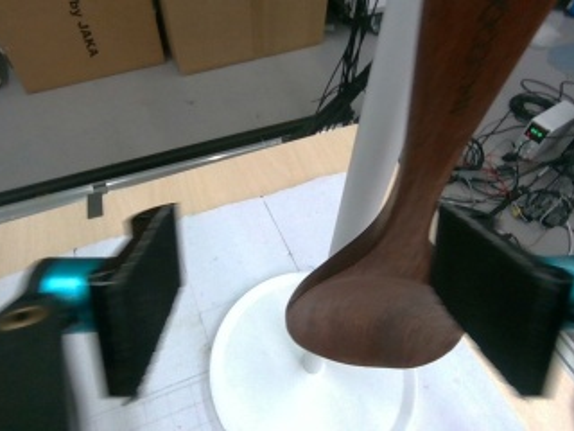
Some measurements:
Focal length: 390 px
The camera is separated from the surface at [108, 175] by 134.0 cm.
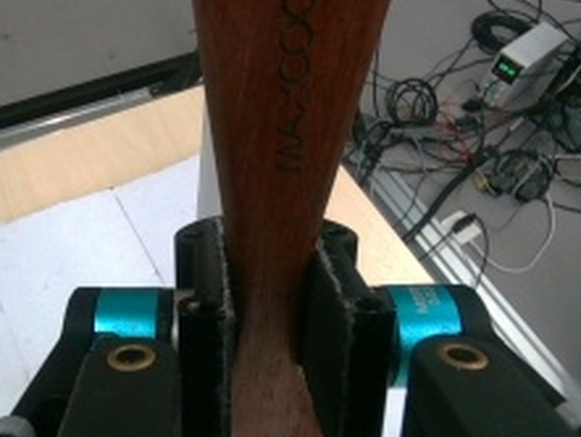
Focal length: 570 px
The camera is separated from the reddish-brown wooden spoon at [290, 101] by 7.5 cm.
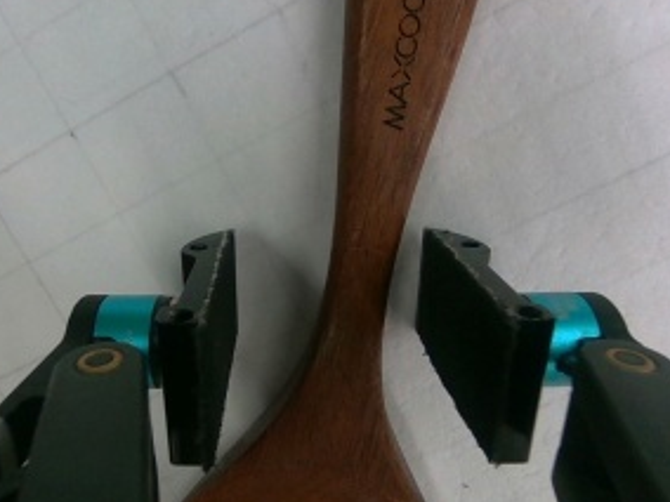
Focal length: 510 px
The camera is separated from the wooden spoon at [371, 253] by 8.7 cm.
